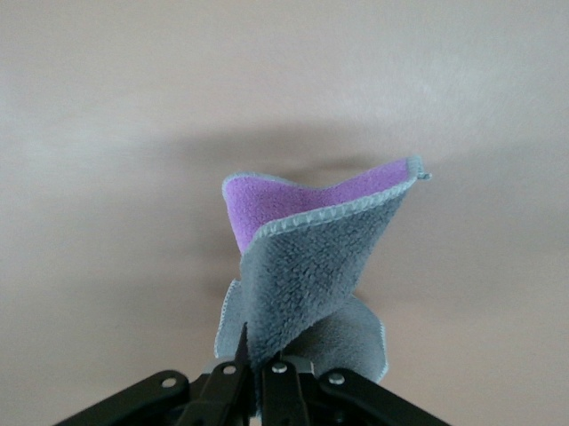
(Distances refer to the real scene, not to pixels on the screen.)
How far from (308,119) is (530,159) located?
183mm

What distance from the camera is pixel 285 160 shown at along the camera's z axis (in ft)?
1.003

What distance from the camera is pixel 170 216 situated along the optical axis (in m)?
0.337

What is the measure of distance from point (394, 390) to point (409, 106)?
28.0cm

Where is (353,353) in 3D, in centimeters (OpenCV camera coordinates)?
(3.3, 7.0, 17.2)

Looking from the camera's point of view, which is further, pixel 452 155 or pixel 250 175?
pixel 452 155

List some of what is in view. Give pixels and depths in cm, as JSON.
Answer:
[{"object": "towel", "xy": [311, 266], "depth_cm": 15.6}]

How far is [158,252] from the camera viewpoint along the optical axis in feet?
1.147

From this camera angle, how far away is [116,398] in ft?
0.332

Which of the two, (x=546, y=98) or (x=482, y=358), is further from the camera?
(x=482, y=358)

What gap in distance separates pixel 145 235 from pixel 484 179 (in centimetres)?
31.7

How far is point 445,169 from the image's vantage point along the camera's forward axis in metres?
0.287

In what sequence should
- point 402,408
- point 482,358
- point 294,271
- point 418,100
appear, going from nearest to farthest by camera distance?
1. point 402,408
2. point 294,271
3. point 418,100
4. point 482,358

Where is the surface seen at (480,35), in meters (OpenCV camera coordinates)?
(0.147, -0.136, 0.259)

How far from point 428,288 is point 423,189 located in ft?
0.308

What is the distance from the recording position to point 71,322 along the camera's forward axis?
1.280 feet

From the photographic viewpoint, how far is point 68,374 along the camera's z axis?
412 millimetres

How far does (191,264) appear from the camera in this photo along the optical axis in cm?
34.8
